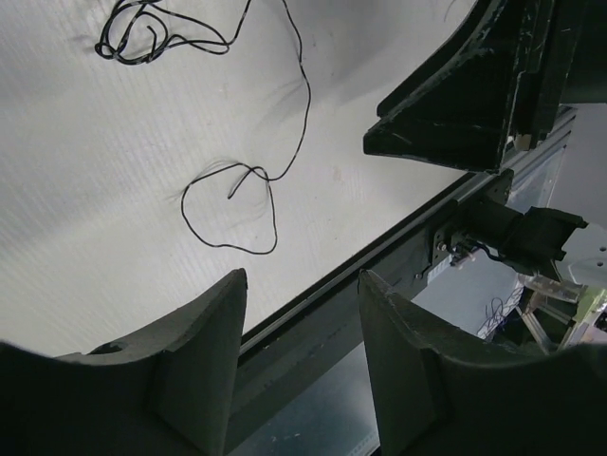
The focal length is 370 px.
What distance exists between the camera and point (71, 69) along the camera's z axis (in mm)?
189

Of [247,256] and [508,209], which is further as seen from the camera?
[508,209]

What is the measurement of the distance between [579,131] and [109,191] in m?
0.788

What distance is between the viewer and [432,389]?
0.210ft

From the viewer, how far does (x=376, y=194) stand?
400 mm

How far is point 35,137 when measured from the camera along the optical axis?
0.192m

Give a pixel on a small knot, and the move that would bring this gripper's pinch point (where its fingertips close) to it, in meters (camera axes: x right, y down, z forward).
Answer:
[142, 38], offset (-0.088, -0.124, 0.053)

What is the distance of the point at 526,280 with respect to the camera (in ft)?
2.865

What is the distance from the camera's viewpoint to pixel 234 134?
0.864 feet

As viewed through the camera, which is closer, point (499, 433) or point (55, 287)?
point (499, 433)

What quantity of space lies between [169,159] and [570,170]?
78.4 centimetres

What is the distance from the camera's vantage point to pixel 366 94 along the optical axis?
32.4 centimetres

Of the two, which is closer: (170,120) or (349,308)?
(170,120)

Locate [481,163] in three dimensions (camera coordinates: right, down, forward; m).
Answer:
(0.096, -0.038, 0.202)

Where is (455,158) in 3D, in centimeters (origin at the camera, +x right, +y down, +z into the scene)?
(8.5, -4.3, 21.0)

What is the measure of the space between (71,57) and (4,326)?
164mm

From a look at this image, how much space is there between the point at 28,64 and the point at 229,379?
0.179 meters

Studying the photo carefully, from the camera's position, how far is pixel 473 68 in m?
0.184
